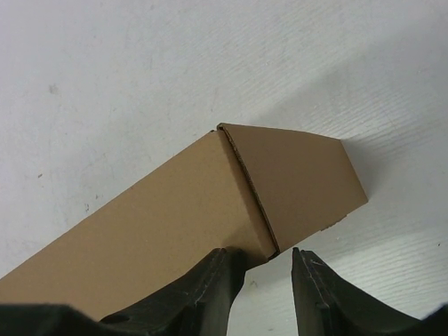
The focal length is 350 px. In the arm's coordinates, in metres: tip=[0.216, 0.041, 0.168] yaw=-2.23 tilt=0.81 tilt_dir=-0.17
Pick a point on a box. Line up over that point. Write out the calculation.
Box: at (159, 235)
Going straight down, the gripper lands at: (257, 233)
Error right in the image ≈ -0.051 m
Error up in the image ≈ -0.008 m
Image right, in the arm's axes = (cos(yaw), sin(yaw)) = (cos(-2.23), sin(-2.23)) = (-0.612, -0.790)
Image up, in the arm's axes = (-sin(yaw), cos(yaw)) = (0.790, -0.612)
Move = error right × image right + error up × image up = -0.051 × (-0.612, -0.790) + (-0.008) × (0.790, -0.612) = (0.025, 0.045) m
Goal = tip + move = (0.216, 0.041) + (0.025, 0.045) = (0.241, 0.086) m
Length of the move = √(0.025² + 0.045²) = 0.051 m
Already lined up (within 0.02 m)? 0.051 ≥ 0.02, so no
